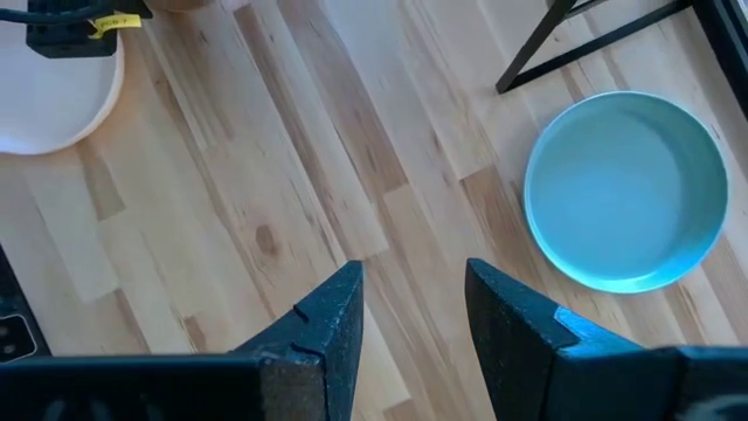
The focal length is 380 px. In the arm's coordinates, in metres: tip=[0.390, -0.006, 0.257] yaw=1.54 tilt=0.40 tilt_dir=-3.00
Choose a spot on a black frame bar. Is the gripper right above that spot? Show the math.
Black frame bar: at (549, 22)
Where the gripper would land: (411, 238)
Gap right in the picture ≈ 0.088 m
Gap up in the picture ≈ 0.143 m
Picture right, in the arm's axes = (cos(yaw), sin(yaw)) = (cos(1.54), sin(1.54)) = (0.031, 1.000)
Picture up, in the arm's axes = (-sin(yaw), cos(yaw)) = (-1.000, 0.031)
Move = gap right × picture right + gap up × picture up = 0.088 × (0.031, 1.000) + 0.143 × (-1.000, 0.031) = (-0.140, 0.092) m
Goal = tip + move = (0.390, -0.006) + (-0.140, 0.092) = (0.250, 0.086) m
Length of the move = √((-0.140)² + 0.092²) = 0.168 m
Lined up (within 0.02 m)? 0.168 ≥ 0.02, so no
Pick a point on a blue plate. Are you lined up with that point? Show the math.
Blue plate: at (627, 174)
Where the gripper would land: (411, 238)
Gap right in the picture ≈ 0.209 m
Gap up in the picture ≈ 0.062 m
Picture right, in the arm's axes = (cos(yaw), sin(yaw)) = (cos(1.54), sin(1.54)) = (0.031, 1.000)
Picture up, in the arm's axes = (-sin(yaw), cos(yaw)) = (-1.000, 0.031)
Move = gap right × picture right + gap up × picture up = 0.209 × (0.031, 1.000) + 0.062 × (-1.000, 0.031) = (-0.056, 0.211) m
Goal = tip + move = (0.390, -0.006) + (-0.056, 0.211) = (0.334, 0.205) m
Length of the move = √((-0.056)² + 0.211²) = 0.218 m
Lined up (within 0.02 m)? 0.218 ≥ 0.02, so no
